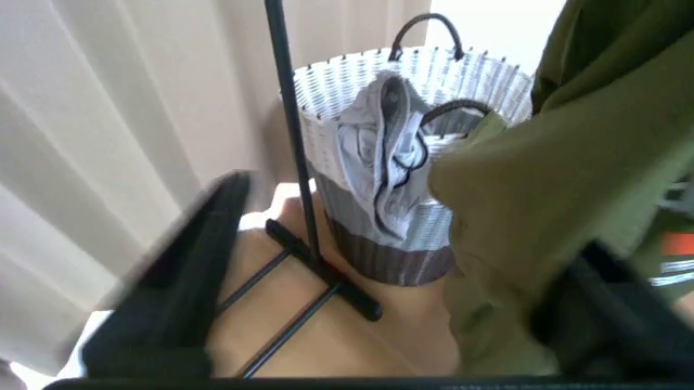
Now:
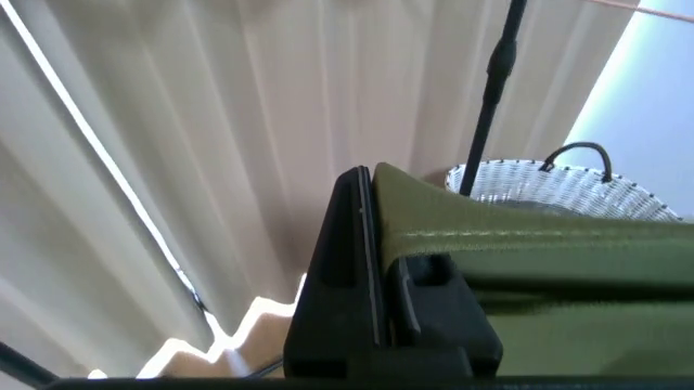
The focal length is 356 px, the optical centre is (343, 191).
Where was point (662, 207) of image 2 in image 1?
[515, 69]
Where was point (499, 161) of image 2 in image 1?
[341, 58]
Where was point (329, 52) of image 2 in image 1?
out of view
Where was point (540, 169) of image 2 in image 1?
[389, 59]
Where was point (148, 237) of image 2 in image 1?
out of view
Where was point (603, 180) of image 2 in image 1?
[456, 57]
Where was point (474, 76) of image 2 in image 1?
out of view
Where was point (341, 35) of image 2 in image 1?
out of view
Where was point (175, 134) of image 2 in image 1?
out of view
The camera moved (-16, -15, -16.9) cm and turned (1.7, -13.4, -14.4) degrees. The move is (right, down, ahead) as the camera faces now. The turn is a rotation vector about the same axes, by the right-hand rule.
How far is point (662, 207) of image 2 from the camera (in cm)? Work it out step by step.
Same point in image 1: (515, 69)
Lens distortion: small
Without the rotation = (515, 69) rotated by (-1.7, 13.4, 14.4) degrees = (660, 126)
Disparity in y = 126 - 207 = -81 px
Pixels from centre = 126 - 191 = -65 px
Depth = (focal length * move down - pixels from centre * move ahead) / disparity = (356 * (-15) - (-65) * (-16.9)) / (-81) = (-5340 - 1098.5) / (-81) = -6438.5 / (-81) = 79.5 cm
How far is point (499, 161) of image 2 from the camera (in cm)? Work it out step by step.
Same point in image 1: (341, 58)
Lens distortion: small
Without the rotation = (341, 58) rotated by (-1.7, 13.4, 14.4) degrees = (458, 80)
Disparity in y = 80 - 161 = -81 px
Pixels from centre = 80 - 191 = -111 px
Depth = (focal length * move down - pixels from centre * move ahead) / disparity = (356 * (-15) - (-111) * (-16.9)) / (-81) = (-5340 - 1875.9) / (-81) = -7215.9 / (-81) = 89.1 cm
